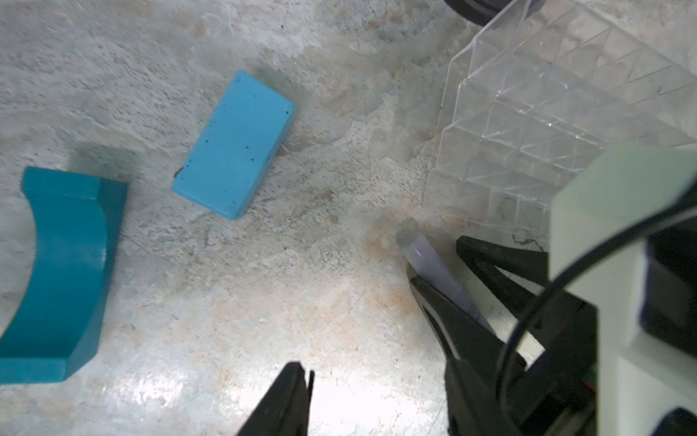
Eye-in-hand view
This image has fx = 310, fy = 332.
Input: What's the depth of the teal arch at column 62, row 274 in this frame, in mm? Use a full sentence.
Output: From the viewpoint of this photo, the teal arch at column 62, row 274 is 145 millimetres away.
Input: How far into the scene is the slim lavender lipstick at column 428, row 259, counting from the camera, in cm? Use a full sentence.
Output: The slim lavender lipstick at column 428, row 259 is at a depth of 18.5 centimetres.
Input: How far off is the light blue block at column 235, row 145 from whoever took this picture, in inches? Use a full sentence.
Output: The distance between the lens and the light blue block at column 235, row 145 is 5.5 inches.
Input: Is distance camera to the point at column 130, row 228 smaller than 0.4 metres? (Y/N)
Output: Y
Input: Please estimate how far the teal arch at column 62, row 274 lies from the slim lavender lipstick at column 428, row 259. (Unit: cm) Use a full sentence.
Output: The estimated distance from the slim lavender lipstick at column 428, row 259 to the teal arch at column 62, row 274 is 17.5 centimetres.
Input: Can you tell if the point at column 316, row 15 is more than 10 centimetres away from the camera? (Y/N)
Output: Y
